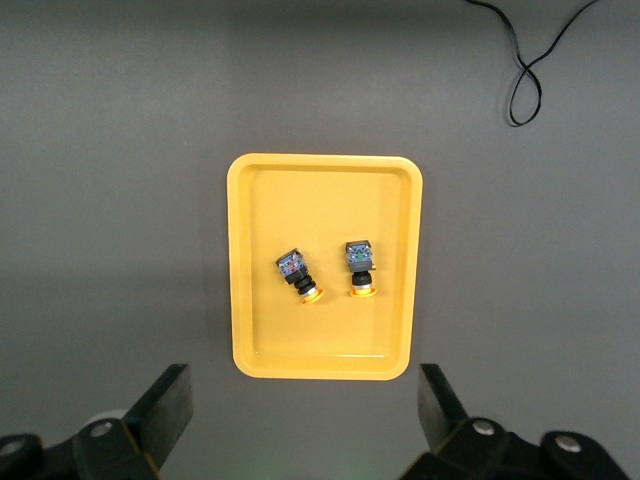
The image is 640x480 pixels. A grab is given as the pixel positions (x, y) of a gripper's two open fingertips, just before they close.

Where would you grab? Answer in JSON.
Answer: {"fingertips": [[280, 279], [320, 270]]}

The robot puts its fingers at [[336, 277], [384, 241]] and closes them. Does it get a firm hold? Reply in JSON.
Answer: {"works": true}

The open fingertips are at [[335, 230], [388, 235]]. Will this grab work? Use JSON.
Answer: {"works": false, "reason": "slips"}

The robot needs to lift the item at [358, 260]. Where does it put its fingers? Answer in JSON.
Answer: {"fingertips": [[341, 268], [381, 263]]}

